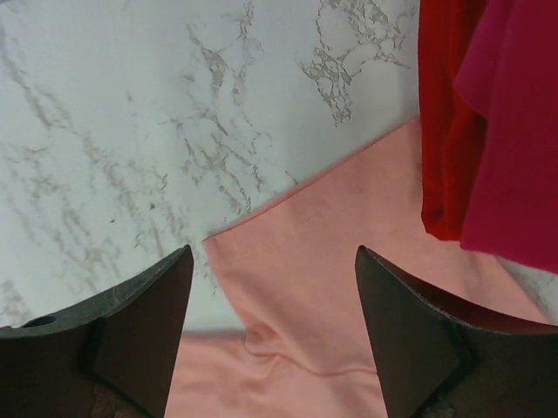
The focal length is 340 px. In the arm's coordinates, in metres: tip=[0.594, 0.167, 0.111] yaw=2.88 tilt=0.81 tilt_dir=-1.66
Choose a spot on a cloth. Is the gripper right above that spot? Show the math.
Cloth: at (301, 361)
Spot straight below the gripper: (297, 230)
Error right in the picture ≈ 0.002 m
Error up in the picture ≈ -0.100 m
Picture right, in the arm's axes = (cos(yaw), sin(yaw)) = (cos(2.88), sin(2.88)) = (-0.966, 0.259)
Picture up, in the arm's axes = (-sin(yaw), cos(yaw)) = (-0.259, -0.966)
Move = error right × picture right + error up × picture up = 0.002 × (-0.966, 0.259) + (-0.100) × (-0.259, -0.966) = (0.024, 0.097) m
Goal = tip + move = (0.594, 0.167) + (0.024, 0.097) = (0.618, 0.264) m
Distance to move = √(0.024² + 0.097²) = 0.100 m
Lined up (within 0.02 m)? 0.100 ≥ 0.02, so no
